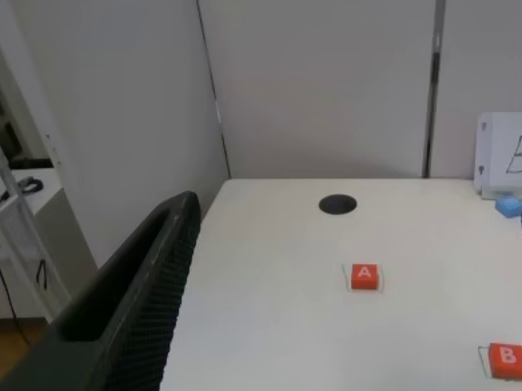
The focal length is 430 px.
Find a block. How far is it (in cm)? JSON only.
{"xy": [509, 366], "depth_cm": 39.6}
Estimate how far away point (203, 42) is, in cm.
68.0
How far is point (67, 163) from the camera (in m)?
0.460
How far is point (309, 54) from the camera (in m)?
0.648
